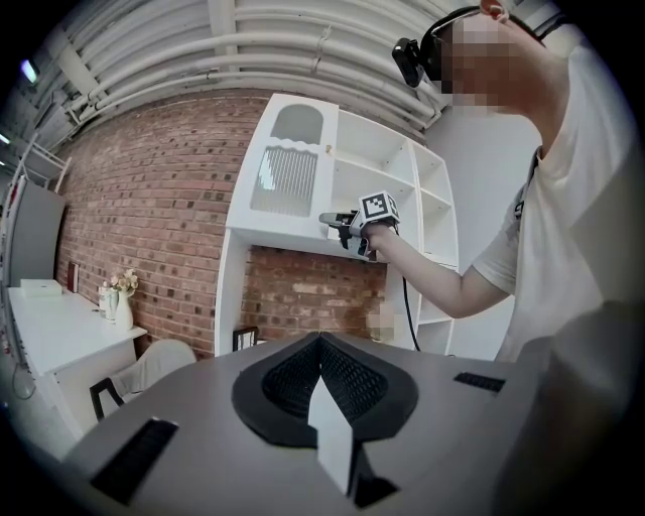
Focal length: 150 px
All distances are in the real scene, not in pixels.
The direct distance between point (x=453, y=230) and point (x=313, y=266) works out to 750 mm.
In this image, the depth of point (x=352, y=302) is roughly 792 mm.
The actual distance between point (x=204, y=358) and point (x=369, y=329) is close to 903 mm.
